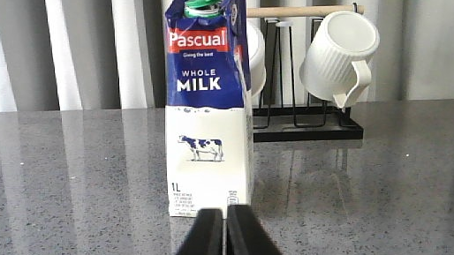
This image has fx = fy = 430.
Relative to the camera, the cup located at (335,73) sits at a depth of 55.3 cm.
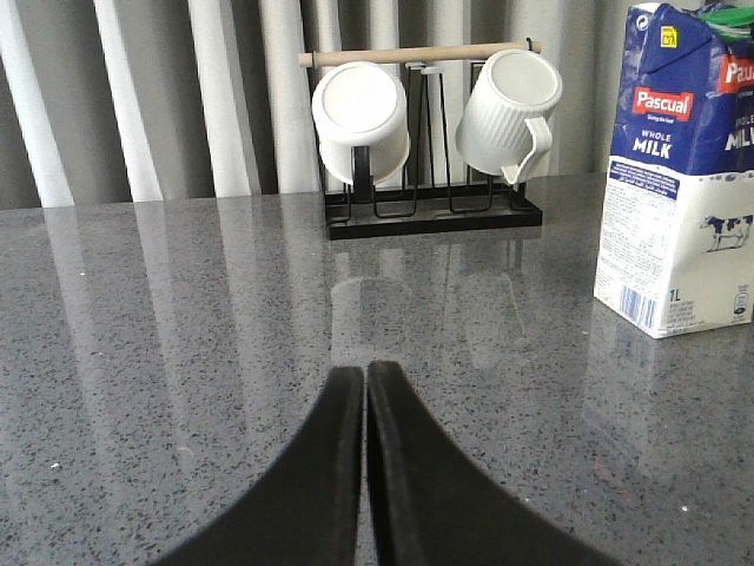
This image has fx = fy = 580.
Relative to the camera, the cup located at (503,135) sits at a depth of 54.1 cm.
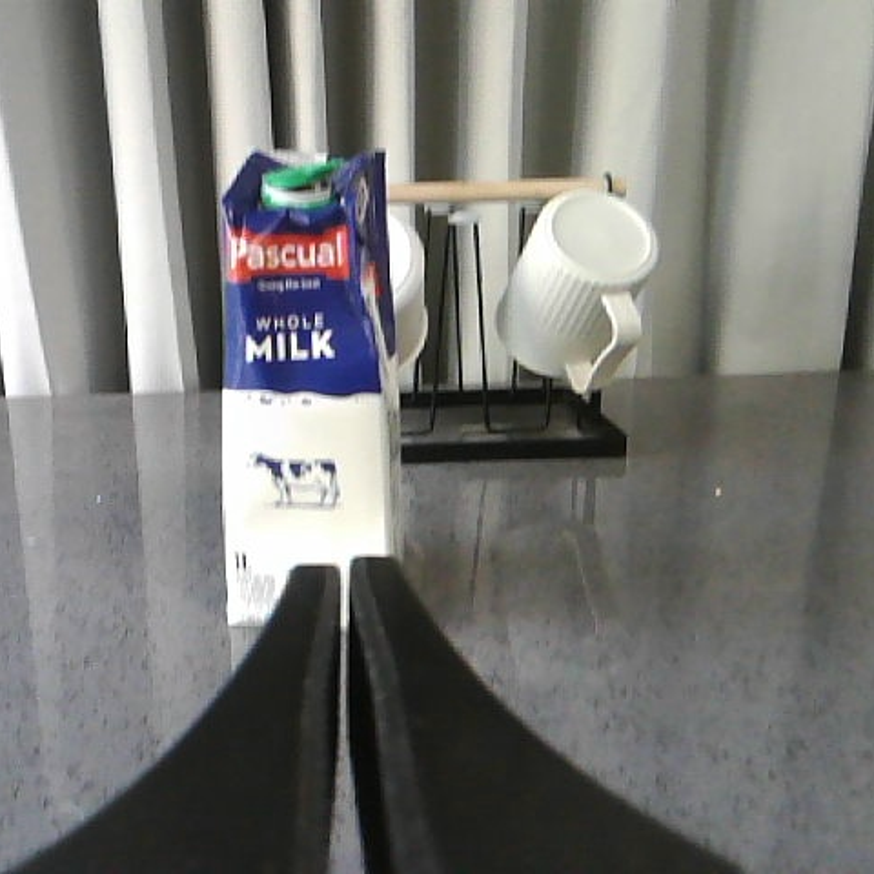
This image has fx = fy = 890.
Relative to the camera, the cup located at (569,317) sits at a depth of 55.6 cm.
